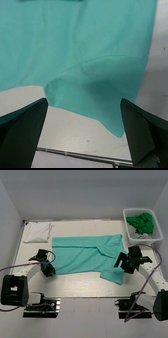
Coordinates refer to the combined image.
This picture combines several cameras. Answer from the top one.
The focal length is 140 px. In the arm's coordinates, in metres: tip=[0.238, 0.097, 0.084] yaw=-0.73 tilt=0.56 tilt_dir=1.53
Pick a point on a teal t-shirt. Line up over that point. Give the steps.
Teal t-shirt: at (83, 42)
Where the gripper would land: (103, 77)
Offset right in the image: about -0.033 m
Offset up in the image: about 0.050 m
Image right, in the arm's axes = (cos(yaw), sin(yaw)) = (cos(-0.73), sin(-0.73)) = (0.745, -0.667)
Image up, in the arm's axes = (-sin(yaw), cos(yaw)) = (0.667, 0.745)
Move = offset right * image right + offset up * image up = -0.033 * (0.745, -0.667) + 0.050 * (0.667, 0.745) = (0.009, 0.059) m
Goal = tip + move = (0.238, 0.097) + (0.009, 0.059) = (0.247, 0.156) m
Distance to move = sqrt(0.009^2 + 0.059^2) = 0.060 m
Lined up already (within 0.02 m)? 0.060 >= 0.02, so no
